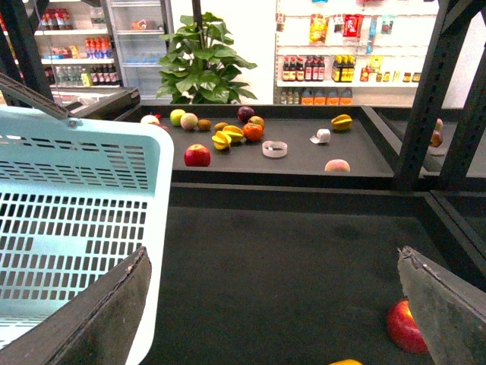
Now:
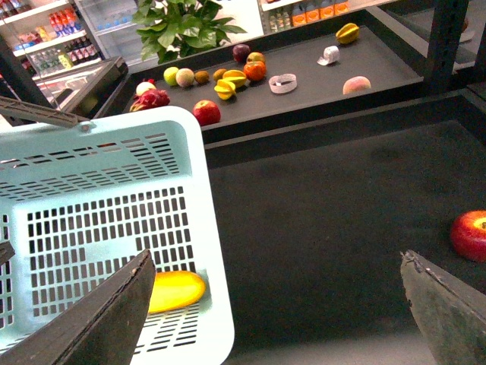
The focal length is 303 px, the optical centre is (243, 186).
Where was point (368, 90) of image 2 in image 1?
[346, 173]
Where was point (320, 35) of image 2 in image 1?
[319, 117]
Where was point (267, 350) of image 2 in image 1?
out of view
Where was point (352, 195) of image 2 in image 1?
[308, 261]
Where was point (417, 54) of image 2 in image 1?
[394, 153]
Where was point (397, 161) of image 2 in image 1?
[356, 241]
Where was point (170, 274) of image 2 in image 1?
hidden
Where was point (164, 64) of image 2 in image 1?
[174, 105]
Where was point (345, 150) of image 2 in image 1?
[313, 220]
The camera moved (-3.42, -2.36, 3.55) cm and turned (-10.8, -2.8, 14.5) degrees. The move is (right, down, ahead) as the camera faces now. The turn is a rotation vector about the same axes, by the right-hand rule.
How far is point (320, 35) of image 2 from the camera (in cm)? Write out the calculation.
Match in image 1: (319, 117)
Lens distortion: small
Without the rotation = (319, 117) rotated by (10.8, 2.8, -14.5) degrees = (312, 32)
Parallax in x = 312 - 320 = -8 px, too small to triangulate
Estimated depth ≈ 137.4 cm
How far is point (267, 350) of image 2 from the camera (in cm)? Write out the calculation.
Match in image 1: out of view, so can't triangulate
Estimated depth ≈ 48.1 cm
